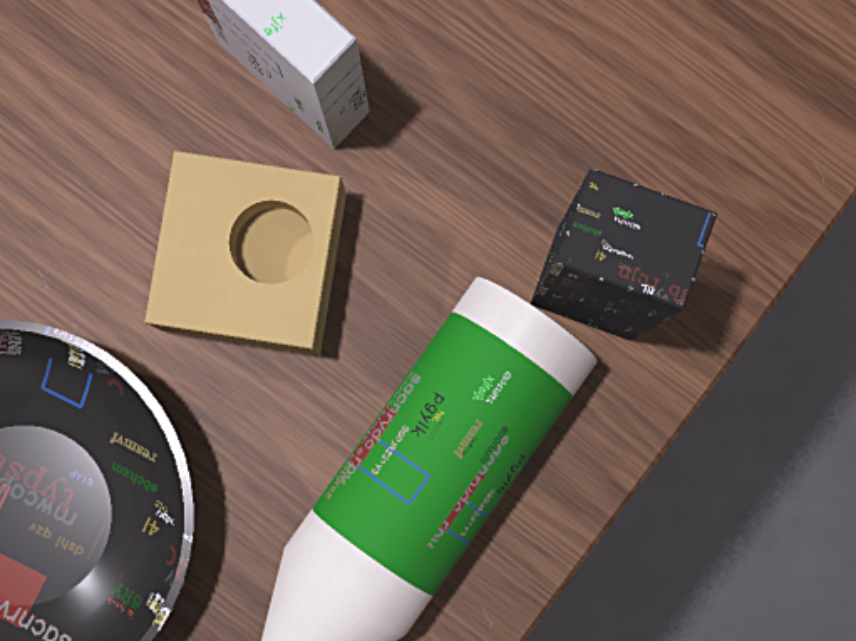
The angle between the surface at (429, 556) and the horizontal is 40°.
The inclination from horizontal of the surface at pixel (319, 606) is 24°.
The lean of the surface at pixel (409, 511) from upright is 85°.
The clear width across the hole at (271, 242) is 0.03 m.
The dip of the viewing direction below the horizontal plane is 84°.
